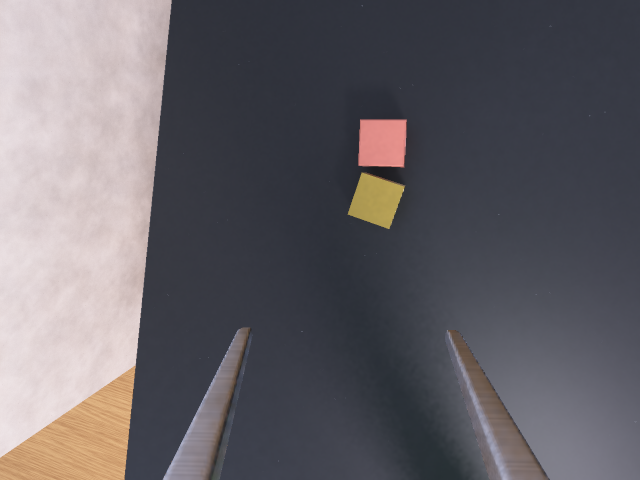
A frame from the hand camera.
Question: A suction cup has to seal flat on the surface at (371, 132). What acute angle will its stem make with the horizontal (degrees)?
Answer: 90

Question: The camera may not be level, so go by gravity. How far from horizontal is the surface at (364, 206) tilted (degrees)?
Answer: 0

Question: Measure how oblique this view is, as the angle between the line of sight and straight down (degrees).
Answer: 16

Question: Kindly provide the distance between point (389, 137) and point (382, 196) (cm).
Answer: 5

